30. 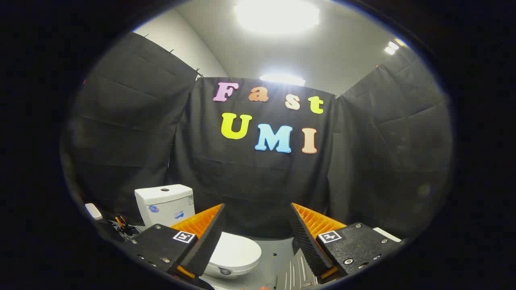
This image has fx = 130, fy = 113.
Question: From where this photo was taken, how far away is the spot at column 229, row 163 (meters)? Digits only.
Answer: 1.23

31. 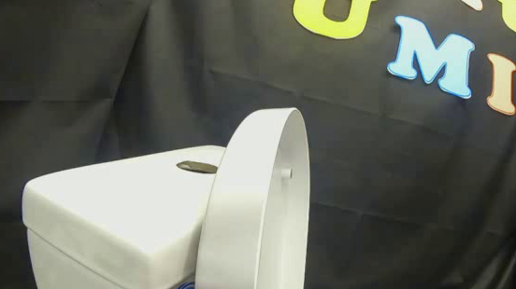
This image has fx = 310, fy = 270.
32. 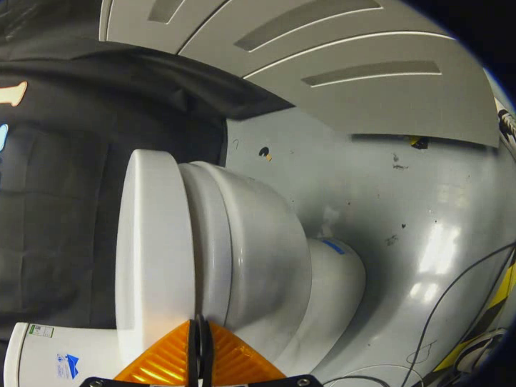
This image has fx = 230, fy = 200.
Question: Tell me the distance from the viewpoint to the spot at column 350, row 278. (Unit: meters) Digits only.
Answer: 0.33

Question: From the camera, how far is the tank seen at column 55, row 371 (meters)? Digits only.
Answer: 0.15

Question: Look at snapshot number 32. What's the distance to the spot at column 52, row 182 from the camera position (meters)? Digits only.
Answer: 0.69

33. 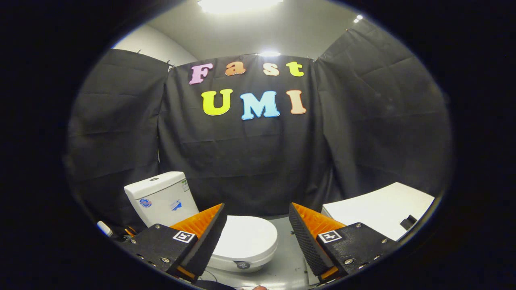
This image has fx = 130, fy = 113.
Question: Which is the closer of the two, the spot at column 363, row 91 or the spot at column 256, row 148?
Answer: spot at column 363, row 91

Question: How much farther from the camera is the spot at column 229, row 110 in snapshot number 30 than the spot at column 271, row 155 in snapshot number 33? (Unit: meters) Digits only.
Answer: 0.24

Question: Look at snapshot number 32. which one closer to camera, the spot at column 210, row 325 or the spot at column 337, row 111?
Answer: spot at column 210, row 325

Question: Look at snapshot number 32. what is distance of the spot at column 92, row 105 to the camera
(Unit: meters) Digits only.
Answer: 0.78

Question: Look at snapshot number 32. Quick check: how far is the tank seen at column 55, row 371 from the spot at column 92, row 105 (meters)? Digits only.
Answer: 1.09

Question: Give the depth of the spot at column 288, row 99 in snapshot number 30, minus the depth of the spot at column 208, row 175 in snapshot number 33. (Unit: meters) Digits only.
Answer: 0.29

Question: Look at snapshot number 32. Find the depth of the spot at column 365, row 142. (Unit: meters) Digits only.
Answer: 0.46

